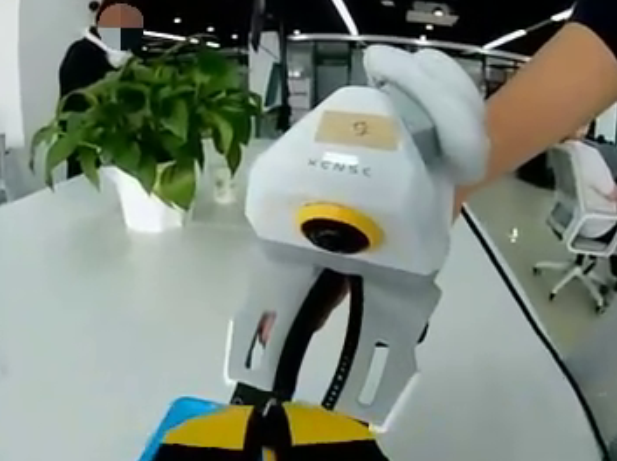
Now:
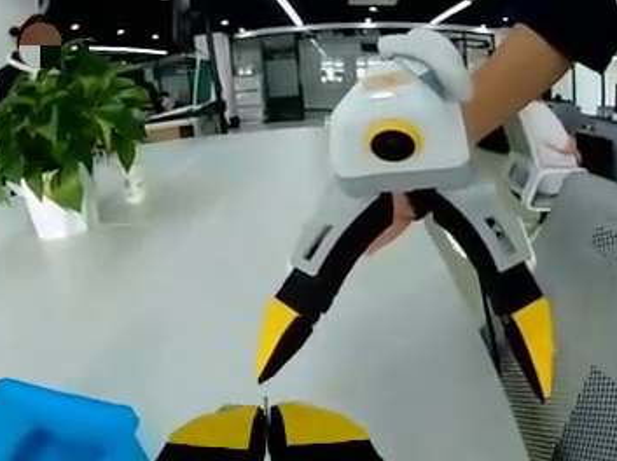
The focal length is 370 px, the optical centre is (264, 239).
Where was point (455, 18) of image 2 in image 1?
[508, 46]
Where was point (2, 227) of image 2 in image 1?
[71, 211]
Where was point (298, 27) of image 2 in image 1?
[352, 36]
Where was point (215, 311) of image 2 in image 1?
hidden
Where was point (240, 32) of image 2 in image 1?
[295, 34]
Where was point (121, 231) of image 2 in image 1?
[214, 232]
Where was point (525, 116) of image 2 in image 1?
[574, 154]
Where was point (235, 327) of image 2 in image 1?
hidden
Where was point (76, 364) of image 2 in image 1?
[223, 374]
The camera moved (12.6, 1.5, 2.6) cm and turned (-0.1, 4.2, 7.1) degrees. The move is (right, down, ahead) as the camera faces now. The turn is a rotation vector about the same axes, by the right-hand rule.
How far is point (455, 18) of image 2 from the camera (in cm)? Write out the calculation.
Match in image 1: (508, 46)
Lens distortion: too large to triangulate
Depth ≈ 467.8 cm
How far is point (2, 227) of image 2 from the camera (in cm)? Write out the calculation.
Match in image 1: (71, 211)
Lens distortion: too large to triangulate
Depth ≈ 73.5 cm
